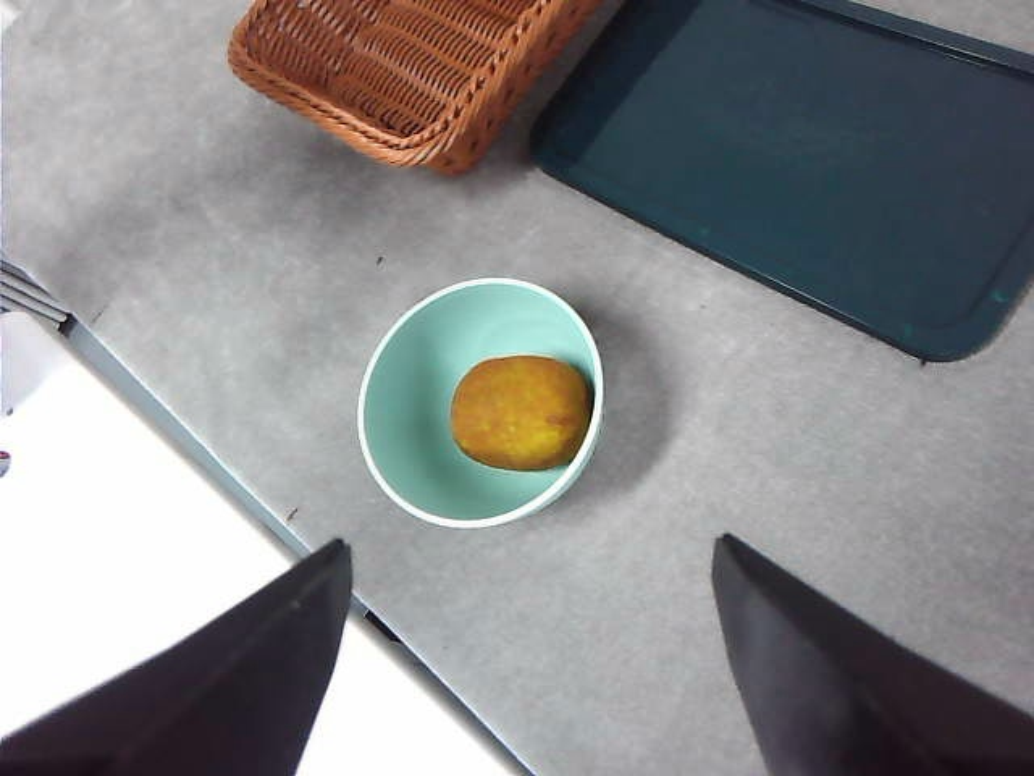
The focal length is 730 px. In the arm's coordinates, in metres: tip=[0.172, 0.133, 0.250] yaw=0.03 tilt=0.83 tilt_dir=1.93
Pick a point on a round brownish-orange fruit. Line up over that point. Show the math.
Round brownish-orange fruit: at (522, 408)
Spot straight below the gripper: (697, 649)
Offset right in the picture ≈ -0.065 m
Offset up in the picture ≈ 0.101 m
Picture right, in the arm's axes = (cos(yaw), sin(yaw)) = (cos(0.03), sin(0.03)) = (1.000, 0.030)
Picture up, in the arm's axes = (-sin(yaw), cos(yaw)) = (-0.030, 1.000)
Move = offset right · picture right + offset up · picture up = -0.065 · (1.000, 0.030) + 0.101 · (-0.030, 1.000) = (-0.068, 0.099) m
Target = tip + move = (0.172, 0.133) + (-0.068, 0.099) = (0.104, 0.232) m
Distance to move = √((-0.068)² + 0.099²) = 0.120 m
Lined up already (within 0.02 m)? 0.120 ≥ 0.02, so no
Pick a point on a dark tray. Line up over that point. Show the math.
Dark tray: at (837, 146)
Spot straight below the gripper: (697, 649)
Offset right in the picture ≈ 0.091 m
Offset up in the picture ≈ 0.242 m
Picture right, in the arm's axes = (cos(yaw), sin(yaw)) = (cos(0.03), sin(0.03)) = (1.000, 0.030)
Picture up, in the arm's axes = (-sin(yaw), cos(yaw)) = (-0.030, 1.000)
Move = offset right · picture right + offset up · picture up = 0.091 · (1.000, 0.030) + 0.242 · (-0.030, 1.000) = (0.084, 0.245) m
Target = tip + move = (0.172, 0.133) + (0.084, 0.245) = (0.256, 0.378) m
Distance to move = √(0.084² + 0.245²) = 0.259 m
Lined up already (within 0.02 m)? 0.259 ≥ 0.02, so no
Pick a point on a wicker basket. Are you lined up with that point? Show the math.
Wicker basket: at (414, 81)
Spot straight below the gripper: (697, 649)
Offset right in the picture ≈ -0.148 m
Offset up in the picture ≈ 0.341 m
Picture right, in the arm's axes = (cos(yaw), sin(yaw)) = (cos(0.03), sin(0.03)) = (1.000, 0.030)
Picture up, in the arm's axes = (-sin(yaw), cos(yaw)) = (-0.030, 1.000)
Move = offset right · picture right + offset up · picture up = -0.148 · (1.000, 0.030) + 0.341 · (-0.030, 1.000) = (-0.158, 0.337) m
Target = tip + move = (0.172, 0.133) + (-0.158, 0.337) = (0.014, 0.470) m
Distance to move = √((-0.158)² + 0.337²) = 0.372 m
Lined up (within 0.02 m)? 0.372 ≥ 0.02, so no
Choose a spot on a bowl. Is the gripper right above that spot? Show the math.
Bowl: at (482, 319)
Spot straight below the gripper: (697, 649)
Offset right in the picture ≈ -0.092 m
Offset up in the picture ≈ 0.158 m
Picture right, in the arm's axes = (cos(yaw), sin(yaw)) = (cos(0.03), sin(0.03)) = (1.000, 0.030)
Picture up, in the arm's axes = (-sin(yaw), cos(yaw)) = (-0.030, 1.000)
Move = offset right · picture right + offset up · picture up = -0.092 · (1.000, 0.030) + 0.158 · (-0.030, 1.000) = (-0.097, 0.155) m
Target = tip + move = (0.172, 0.133) + (-0.097, 0.155) = (0.075, 0.288) m
Distance to move = √((-0.097)² + 0.155²) = 0.183 m
Lined up (within 0.02 m)? 0.183 ≥ 0.02, so no
